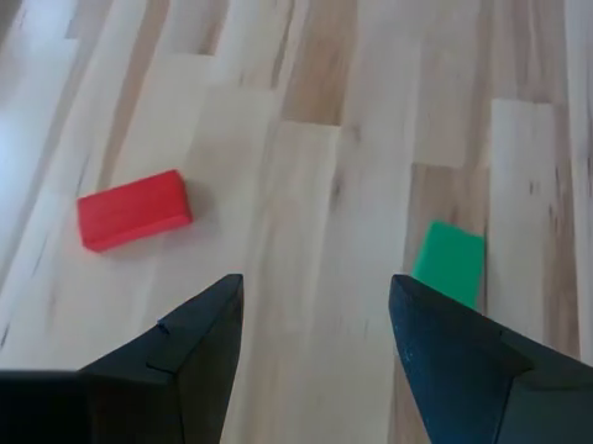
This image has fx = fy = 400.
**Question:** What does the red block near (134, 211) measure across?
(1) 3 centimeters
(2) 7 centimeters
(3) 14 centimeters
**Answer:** 1

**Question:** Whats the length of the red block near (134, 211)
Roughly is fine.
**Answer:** 6 centimeters.

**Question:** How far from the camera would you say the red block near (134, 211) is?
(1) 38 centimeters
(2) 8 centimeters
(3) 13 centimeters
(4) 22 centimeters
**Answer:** 4

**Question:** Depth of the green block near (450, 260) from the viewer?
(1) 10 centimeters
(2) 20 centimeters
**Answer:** 2

